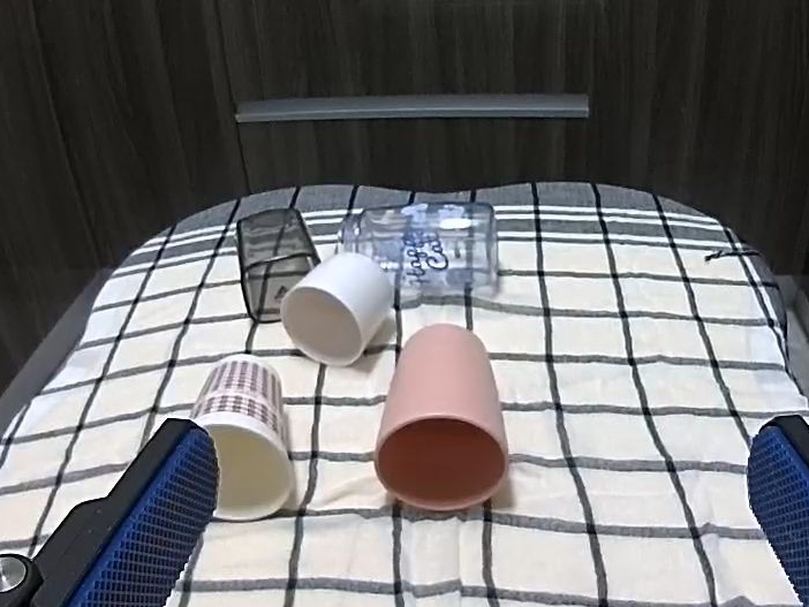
**Question:** Suppose a person claims the patterned paper cup seen at 244,439 is closer to the lens than the dark smoky cup seen at 272,259. Is that person wrong or right?
**Answer:** right

**Question:** Would the dark smoky cup seen at 272,259 take up more of the picture if it were relocated to the pink cup seen at 440,417's position?
**Answer:** yes

**Question:** If a crop box centered on the pink cup seen at 440,417 were slid until it was centered on the patterned paper cup seen at 244,439, would it slide right or left?
**Answer:** left

**Question:** If a card slides sideways across the lens and the dark smoky cup seen at 272,259 is still visible after the pink cup seen at 440,417 is hidden, which side did the card come from, right or left?
**Answer:** right

